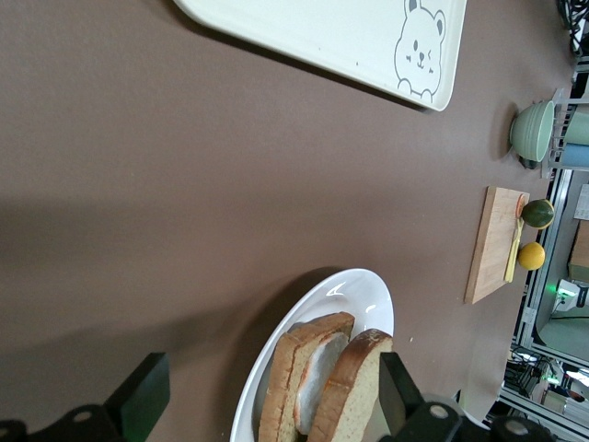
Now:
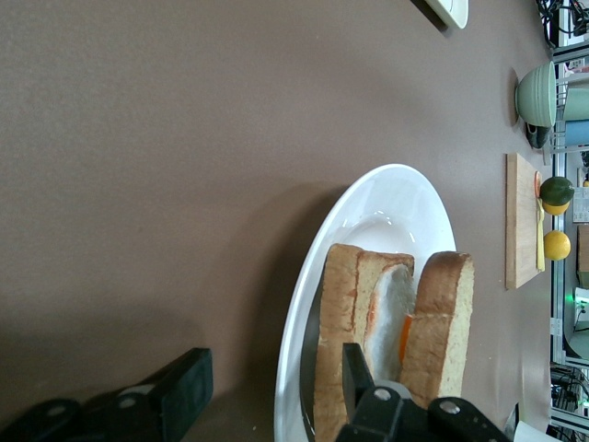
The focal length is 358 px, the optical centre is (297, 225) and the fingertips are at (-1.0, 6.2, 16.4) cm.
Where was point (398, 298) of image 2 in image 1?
[328, 360]
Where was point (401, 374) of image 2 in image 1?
[315, 416]
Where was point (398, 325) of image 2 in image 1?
[324, 379]
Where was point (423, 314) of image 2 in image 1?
[335, 383]
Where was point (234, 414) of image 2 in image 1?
[210, 427]
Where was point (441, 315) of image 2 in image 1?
[344, 387]
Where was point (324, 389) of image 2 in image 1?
[266, 420]
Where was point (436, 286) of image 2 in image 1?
[344, 369]
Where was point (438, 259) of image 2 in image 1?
[353, 346]
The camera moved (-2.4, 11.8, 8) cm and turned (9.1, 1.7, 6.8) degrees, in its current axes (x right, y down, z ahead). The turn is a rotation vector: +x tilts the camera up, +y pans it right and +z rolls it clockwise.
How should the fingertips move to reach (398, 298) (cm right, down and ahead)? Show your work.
Same point in image 1: (328, 360)
Lens distortion: small
Without the rotation = (328, 360) rotated by (-9.1, -1.7, -6.8) degrees = (340, 425)
Shift in y = 425 - 298 = 127 px
Pixels from centre = 425 - 225 = 200 px
Depth = (focal length · move down - pixels from centre · move ahead) / shift = (358 · 11.8 - 200 · 8) / 127 = (4224.4 - 1600) / 127 = 2624.4 / 127 = 20.7 cm
Right of the camera = (x - centre x) · depth / focal length = (398 - 297) · 20.7 / 358 = 5.8 cm
Down from the camera = (y - centre y) · depth / focal length = (298 - 225) · 20.7 / 358 = 4.2 cm
From the fingertips = (right, down, depth) - fingertips = (5.8, 4.2, 20.7) - (-1.0, 6.2, 16.4) = (6.8, -2.0, 4.3) cm
Between the fingers? no
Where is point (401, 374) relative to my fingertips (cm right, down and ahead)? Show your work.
Same point in image 1: (315, 416)
Lens distortion: small
Without the rotation = (315, 416) rotated by (-9.1, -1.7, -6.8) degrees = (334, 493)
Shift in y = 493 - 374 = 119 px
Pixels from centre = 493 - 225 = 268 px
Depth = (focal length · move down - pixels from centre · move ahead) / shift = (358 · 11.8 - 268 · 8) / 119 = (4224.4 - 2144) / 119 = 2080.4 / 119 = 17.5 cm
Right of the camera = (x - centre x) · depth / focal length = (401 - 297) · 17.5 / 358 = 5.1 cm
Down from the camera = (y - centre y) · depth / focal length = (374 - 225) · 17.5 / 358 = 7.3 cm
From the fingertips = (right, down, depth) - fingertips = (5.1, 7.3, 17.5) - (-1.0, 6.2, 16.4) = (6.1, 1.1, 1.1) cm
Between the fingers? no
